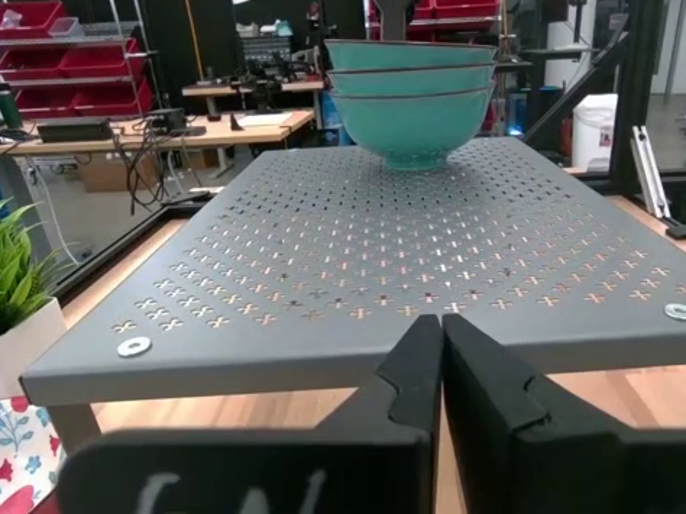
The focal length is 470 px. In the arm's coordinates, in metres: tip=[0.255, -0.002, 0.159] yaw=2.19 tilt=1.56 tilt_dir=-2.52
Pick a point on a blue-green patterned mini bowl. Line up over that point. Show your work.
Blue-green patterned mini bowl: pixel (356, 55)
Spot straight below the gripper: (444, 407)
Offset right in the picture ≈ -0.035 m
Offset up in the picture ≈ 0.218 m
Picture right, in the arm's axes = (cos(yaw), sin(yaw)) = (cos(2.19), sin(2.19)) = (-0.580, 0.814)
Picture up, in the arm's axes = (-sin(yaw), cos(yaw)) = (-0.814, -0.580)
Move = offset right * picture right + offset up * picture up = -0.035 * (-0.580, 0.814) + 0.218 * (-0.814, -0.580) = (-0.157, -0.155) m
New position = tip + move = (0.255, -0.002) + (-0.157, -0.155) = (0.098, -0.157) m
Length of the move = sqrt((-0.157)^2 + (-0.155)^2) = 0.221 m
Lined up to begin with (within 0.02 m)? 0.221 >= 0.02, so no
